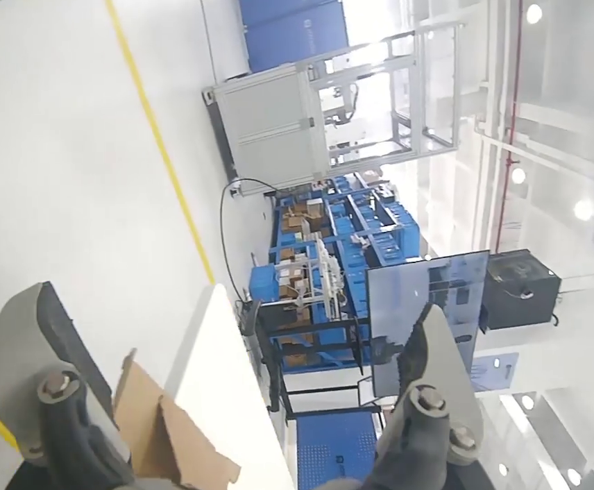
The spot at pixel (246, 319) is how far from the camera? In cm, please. 256.5
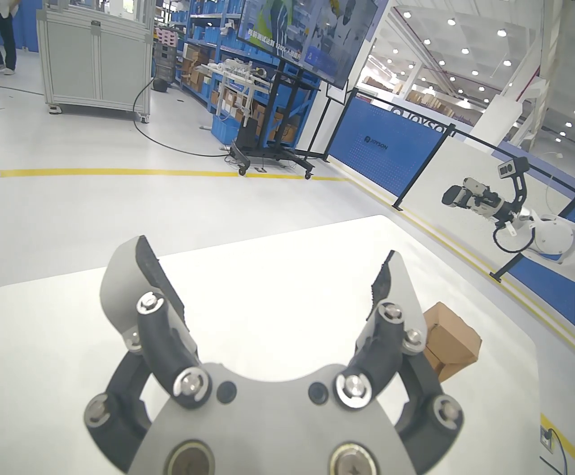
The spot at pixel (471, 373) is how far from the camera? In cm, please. 37.1
